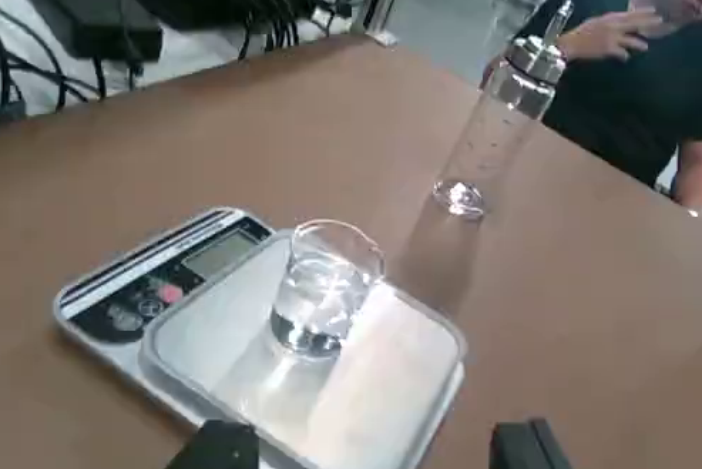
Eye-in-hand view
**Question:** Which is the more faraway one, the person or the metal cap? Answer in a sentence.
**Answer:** Between the person and the metal cap, the object deeper in the scene is the person.

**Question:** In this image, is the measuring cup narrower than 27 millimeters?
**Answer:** no

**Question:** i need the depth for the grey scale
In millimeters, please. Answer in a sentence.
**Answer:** The camera's distance to the grey scale comes out to 298 millimeters.

